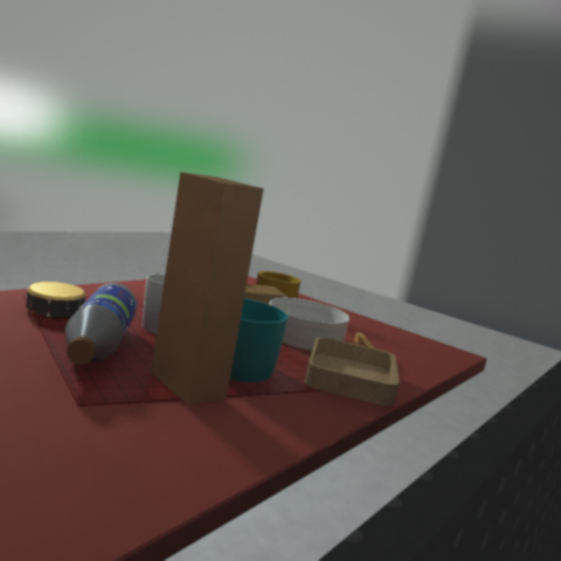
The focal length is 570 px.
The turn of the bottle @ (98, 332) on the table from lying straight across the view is 85 deg.
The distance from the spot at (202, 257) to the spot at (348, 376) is 10.4 inches.
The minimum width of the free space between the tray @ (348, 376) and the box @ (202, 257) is 5.4 inches.
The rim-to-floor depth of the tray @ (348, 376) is 1.0 inches.
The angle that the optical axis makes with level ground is 12 deg.
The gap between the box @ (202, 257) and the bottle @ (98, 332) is 1.8 inches.
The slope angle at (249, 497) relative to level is 89 deg.
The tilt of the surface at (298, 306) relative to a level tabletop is 89 deg.
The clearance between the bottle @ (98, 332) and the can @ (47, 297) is 1.0 inches.
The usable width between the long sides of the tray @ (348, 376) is 4.4 inches.
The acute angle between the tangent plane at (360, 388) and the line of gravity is 0 deg.
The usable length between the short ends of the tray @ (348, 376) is 5.4 inches.
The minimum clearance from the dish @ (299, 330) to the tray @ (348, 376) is 0.7 inches.
